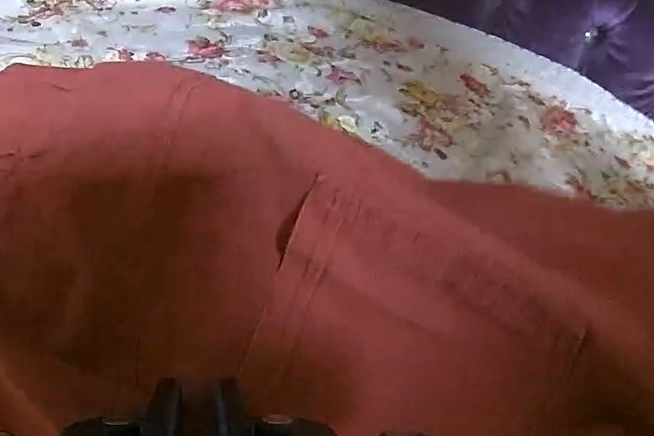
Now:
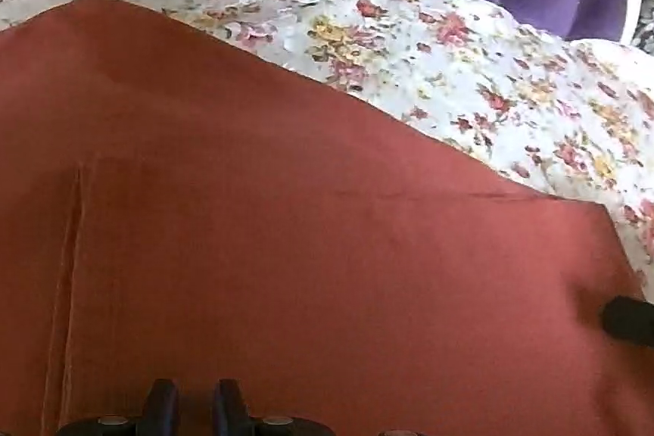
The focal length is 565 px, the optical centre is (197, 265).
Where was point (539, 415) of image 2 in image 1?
out of view
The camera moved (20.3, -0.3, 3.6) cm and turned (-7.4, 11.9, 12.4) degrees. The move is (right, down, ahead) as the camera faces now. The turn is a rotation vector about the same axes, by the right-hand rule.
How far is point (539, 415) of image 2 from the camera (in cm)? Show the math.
In image 1: out of view, so can't triangulate
Depth ≈ 16.8 cm
